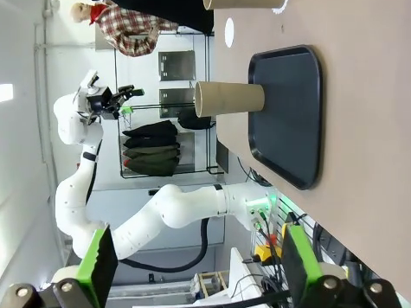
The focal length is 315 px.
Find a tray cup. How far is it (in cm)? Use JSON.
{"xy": [229, 99], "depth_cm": 68.9}
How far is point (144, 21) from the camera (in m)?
2.21
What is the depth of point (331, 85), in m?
0.47
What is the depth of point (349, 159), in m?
0.44
